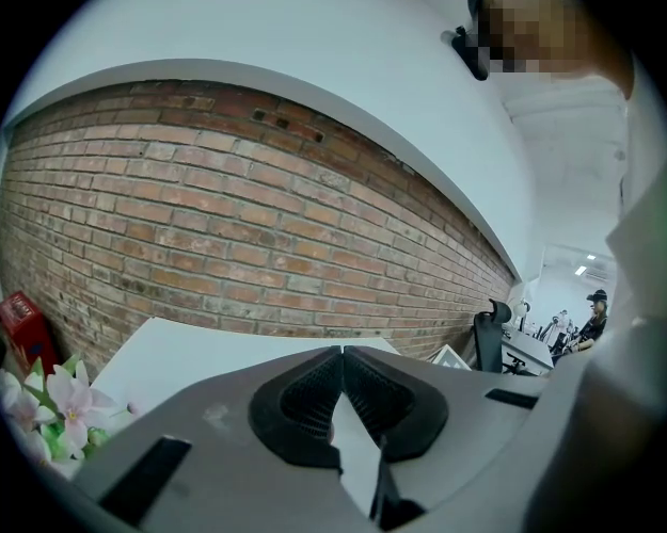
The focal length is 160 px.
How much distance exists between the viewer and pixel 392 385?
0.194 feet

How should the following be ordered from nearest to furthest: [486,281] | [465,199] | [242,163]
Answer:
[242,163] → [465,199] → [486,281]

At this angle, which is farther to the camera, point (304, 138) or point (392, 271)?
point (392, 271)

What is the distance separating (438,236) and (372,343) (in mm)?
597

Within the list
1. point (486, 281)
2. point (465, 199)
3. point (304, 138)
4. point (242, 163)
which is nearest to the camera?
point (242, 163)

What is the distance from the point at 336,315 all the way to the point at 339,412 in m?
0.349

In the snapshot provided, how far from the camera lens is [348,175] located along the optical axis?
0.494m

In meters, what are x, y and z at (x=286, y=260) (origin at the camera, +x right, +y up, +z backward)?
(-0.144, 0.018, -0.486)

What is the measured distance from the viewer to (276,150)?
40.3cm

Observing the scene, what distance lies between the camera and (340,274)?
56.3cm

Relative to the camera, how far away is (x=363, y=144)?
48.3 centimetres

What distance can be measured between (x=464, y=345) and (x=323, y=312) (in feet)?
5.294

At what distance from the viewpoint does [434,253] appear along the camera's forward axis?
28.63 inches

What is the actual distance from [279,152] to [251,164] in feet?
0.286

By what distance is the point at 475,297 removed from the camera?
106.5 cm

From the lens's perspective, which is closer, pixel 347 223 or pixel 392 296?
pixel 347 223

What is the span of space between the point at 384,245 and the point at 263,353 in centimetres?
54.2

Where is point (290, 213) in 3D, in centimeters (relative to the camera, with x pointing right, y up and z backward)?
(-12.7, 15.7, -46.1)

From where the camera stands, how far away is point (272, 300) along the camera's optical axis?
1.623 feet

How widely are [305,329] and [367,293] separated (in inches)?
10.76

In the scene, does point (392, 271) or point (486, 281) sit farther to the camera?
point (486, 281)

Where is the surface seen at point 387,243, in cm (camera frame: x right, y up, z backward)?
(21.1, 9.0, -60.7)

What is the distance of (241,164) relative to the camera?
380 mm
